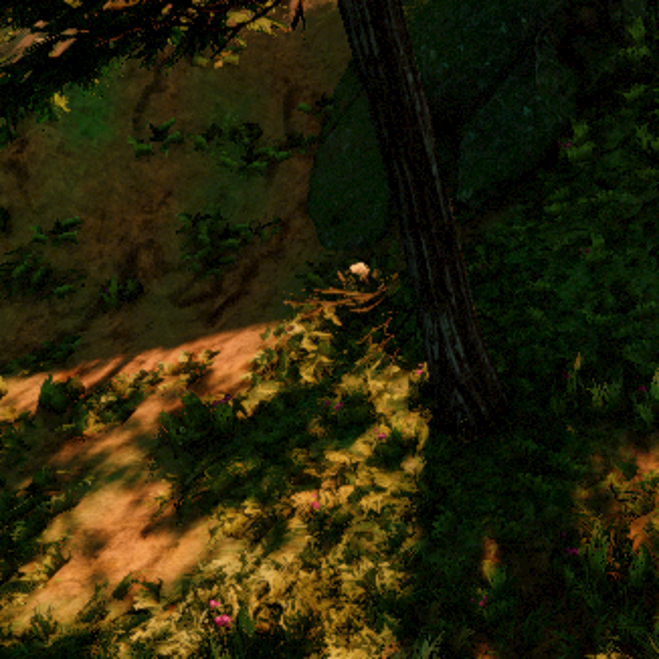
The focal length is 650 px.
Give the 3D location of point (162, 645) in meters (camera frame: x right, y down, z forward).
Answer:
(-1.02, 2.04, 4.71)

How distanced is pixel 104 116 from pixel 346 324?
232 inches

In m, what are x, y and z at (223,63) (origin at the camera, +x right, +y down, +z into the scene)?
(-1.66, -4.37, 10.66)

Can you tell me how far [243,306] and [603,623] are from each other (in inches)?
250

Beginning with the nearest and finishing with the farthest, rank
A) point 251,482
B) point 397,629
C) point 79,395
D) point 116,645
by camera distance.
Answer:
point 397,629 → point 116,645 → point 251,482 → point 79,395

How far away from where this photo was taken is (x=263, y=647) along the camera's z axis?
4513 mm

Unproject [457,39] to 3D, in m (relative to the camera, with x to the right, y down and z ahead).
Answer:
(1.65, -3.72, 7.82)

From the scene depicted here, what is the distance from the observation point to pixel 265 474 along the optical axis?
6019 millimetres

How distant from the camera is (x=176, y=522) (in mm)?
5831

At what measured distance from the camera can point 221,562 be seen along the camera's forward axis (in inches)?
205

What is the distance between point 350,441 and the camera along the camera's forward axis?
6115 millimetres

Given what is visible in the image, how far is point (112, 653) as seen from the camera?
4.76m

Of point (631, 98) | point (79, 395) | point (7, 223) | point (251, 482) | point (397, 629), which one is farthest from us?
point (7, 223)

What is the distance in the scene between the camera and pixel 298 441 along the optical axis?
6280 mm

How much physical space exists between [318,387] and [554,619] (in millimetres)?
3592

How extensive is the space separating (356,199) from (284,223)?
1344 millimetres

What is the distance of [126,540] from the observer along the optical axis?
19.1ft

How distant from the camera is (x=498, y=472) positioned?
5173mm

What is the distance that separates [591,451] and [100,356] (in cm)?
655

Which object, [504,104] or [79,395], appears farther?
[79,395]

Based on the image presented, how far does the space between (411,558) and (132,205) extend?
7.93 m

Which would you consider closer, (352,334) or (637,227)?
(637,227)

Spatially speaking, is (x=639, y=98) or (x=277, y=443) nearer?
(x=277, y=443)
